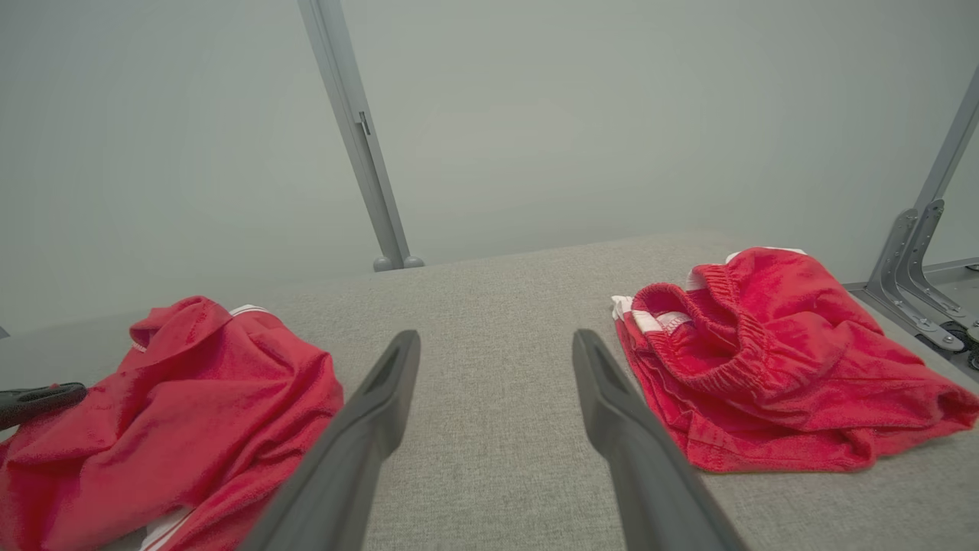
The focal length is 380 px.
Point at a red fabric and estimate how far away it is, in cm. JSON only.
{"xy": [783, 389], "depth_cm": 17.4}
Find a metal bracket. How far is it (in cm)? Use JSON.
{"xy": [882, 285], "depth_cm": 73.0}
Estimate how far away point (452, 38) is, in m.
0.55
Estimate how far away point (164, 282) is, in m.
0.78
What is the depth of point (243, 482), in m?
0.17
